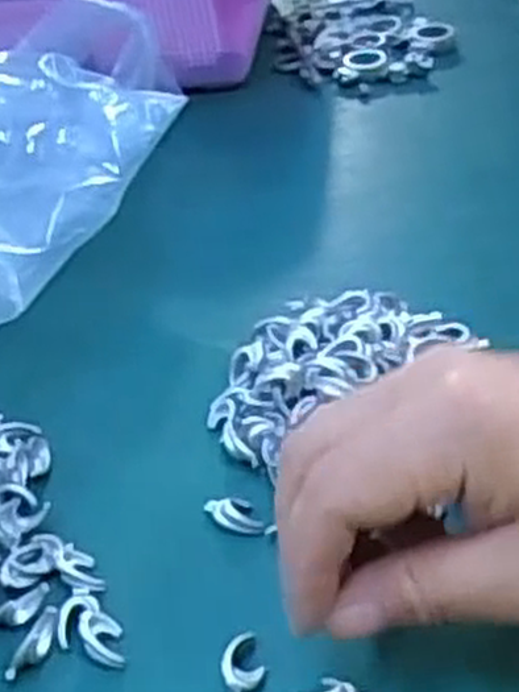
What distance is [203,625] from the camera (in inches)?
12.81

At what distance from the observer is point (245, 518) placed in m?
0.354

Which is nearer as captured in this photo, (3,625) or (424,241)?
(3,625)

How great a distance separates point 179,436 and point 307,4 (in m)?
0.423

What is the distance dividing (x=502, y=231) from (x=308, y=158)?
0.120m

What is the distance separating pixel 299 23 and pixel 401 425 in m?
0.493

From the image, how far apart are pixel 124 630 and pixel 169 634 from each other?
0.014 m

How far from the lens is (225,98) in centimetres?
61.9

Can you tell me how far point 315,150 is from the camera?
1.836 ft

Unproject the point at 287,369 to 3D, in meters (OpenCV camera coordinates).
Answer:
(0.010, 0.008, 0.376)

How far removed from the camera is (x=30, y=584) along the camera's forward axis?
0.338 meters

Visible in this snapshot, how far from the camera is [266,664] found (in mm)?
309

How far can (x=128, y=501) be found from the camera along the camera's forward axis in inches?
14.54

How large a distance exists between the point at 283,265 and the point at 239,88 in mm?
191

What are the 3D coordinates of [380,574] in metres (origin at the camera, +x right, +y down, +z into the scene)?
(0.031, 0.059, 0.278)

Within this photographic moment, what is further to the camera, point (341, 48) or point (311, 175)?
point (341, 48)

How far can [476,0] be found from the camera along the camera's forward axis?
0.676 metres

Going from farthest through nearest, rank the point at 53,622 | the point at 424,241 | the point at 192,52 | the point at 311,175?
the point at 192,52
the point at 311,175
the point at 424,241
the point at 53,622

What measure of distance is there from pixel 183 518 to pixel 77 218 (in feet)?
0.489

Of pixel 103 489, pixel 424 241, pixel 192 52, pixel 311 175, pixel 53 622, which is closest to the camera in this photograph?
pixel 53 622

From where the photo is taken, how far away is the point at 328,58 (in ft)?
2.096

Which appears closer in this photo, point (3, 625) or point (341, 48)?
point (3, 625)

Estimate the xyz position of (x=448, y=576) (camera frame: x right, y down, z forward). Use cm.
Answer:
(4.7, 5.7, 26.9)
